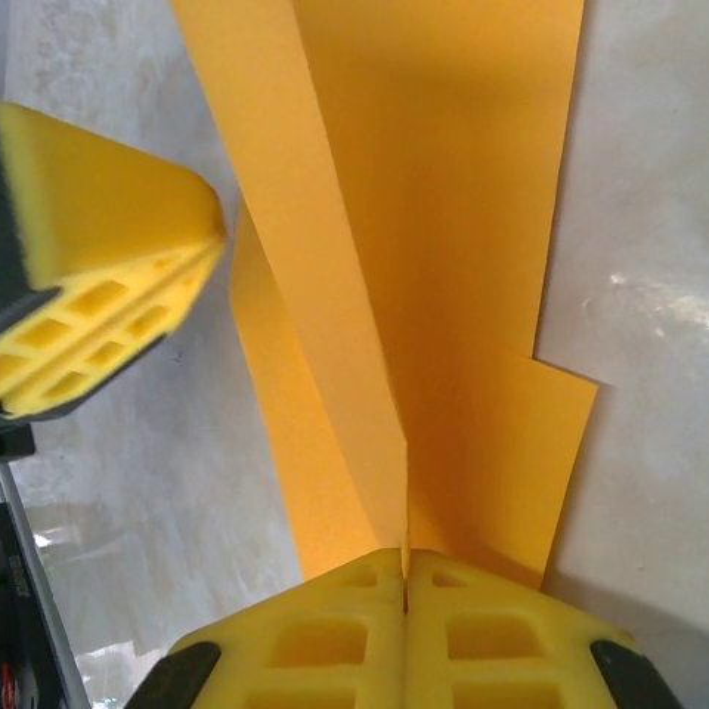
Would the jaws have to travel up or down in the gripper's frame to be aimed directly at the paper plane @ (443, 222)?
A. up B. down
A
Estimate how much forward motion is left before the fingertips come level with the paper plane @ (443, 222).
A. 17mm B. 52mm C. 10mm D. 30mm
D
